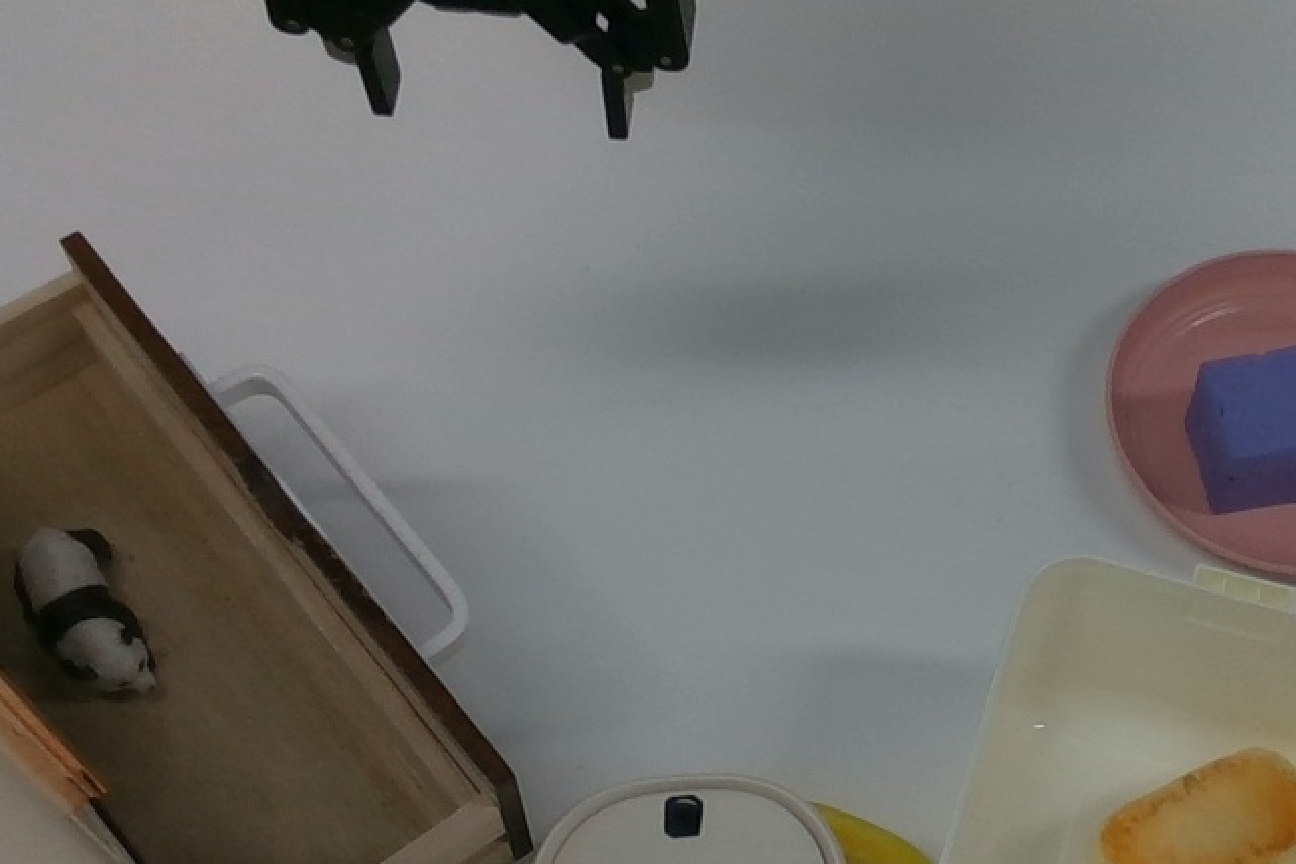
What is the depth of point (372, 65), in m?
0.659
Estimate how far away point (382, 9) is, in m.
0.620
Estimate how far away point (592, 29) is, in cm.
62.7
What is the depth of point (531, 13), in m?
0.615
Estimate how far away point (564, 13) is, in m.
0.616
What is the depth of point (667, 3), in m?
0.612
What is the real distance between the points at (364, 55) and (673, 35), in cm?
11.8
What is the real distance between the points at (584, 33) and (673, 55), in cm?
3.2
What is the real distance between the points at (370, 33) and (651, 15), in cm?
10.5
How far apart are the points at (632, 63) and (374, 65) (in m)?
0.098
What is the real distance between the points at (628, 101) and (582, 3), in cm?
5.0
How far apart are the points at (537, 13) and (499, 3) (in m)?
0.017
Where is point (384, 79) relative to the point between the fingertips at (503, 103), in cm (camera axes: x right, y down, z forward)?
-4.2, -0.6, -1.2
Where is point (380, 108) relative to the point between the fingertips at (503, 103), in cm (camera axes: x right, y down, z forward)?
-4.5, 0.4, -0.9
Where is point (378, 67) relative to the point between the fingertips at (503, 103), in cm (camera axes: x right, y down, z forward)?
-4.2, -0.7, -2.1
